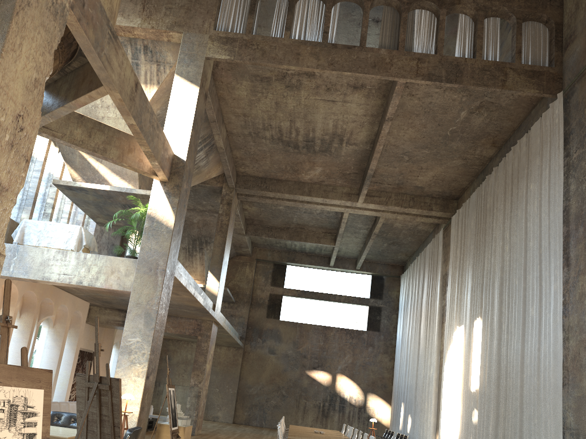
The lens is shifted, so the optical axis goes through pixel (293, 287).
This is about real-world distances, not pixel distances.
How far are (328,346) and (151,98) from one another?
56.1 feet

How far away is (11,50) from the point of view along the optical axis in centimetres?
357

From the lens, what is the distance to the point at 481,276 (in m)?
14.3

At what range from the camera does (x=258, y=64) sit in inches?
446

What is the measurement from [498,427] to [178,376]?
58.1ft

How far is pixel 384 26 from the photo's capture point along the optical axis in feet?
38.9

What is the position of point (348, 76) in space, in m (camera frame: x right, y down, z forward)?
(1.36, -5.15, 12.25)

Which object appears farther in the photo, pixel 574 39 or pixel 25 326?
pixel 25 326

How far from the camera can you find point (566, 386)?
373 inches

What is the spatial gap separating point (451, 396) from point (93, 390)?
1303 cm

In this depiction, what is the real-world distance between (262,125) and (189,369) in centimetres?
1501

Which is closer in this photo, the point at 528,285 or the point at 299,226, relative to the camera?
the point at 528,285

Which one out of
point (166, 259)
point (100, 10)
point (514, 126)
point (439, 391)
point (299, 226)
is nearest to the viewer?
point (100, 10)

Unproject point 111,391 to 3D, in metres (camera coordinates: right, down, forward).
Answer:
(-1.78, 1.02, 4.94)

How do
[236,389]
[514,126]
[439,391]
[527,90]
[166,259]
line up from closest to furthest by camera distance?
[166,259] < [527,90] < [514,126] < [439,391] < [236,389]

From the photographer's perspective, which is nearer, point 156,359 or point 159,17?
point 156,359

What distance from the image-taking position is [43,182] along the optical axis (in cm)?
4863

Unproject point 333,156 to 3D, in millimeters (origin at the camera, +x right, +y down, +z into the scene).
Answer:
(1309, -4239, 16314)

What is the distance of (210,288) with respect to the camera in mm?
17611

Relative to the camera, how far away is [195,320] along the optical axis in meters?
17.4

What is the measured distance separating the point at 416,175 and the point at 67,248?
11145 mm

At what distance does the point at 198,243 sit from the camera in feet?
76.6

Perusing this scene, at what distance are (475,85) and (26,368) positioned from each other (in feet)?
35.9
